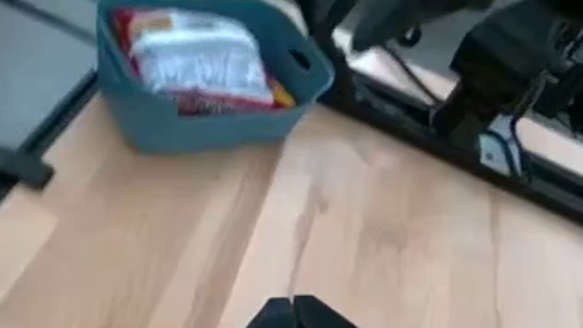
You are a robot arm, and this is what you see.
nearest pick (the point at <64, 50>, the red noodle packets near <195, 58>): red noodle packets near <195, 58>
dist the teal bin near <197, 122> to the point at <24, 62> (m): 1.534
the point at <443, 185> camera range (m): 0.619
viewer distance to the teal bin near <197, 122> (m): 0.465
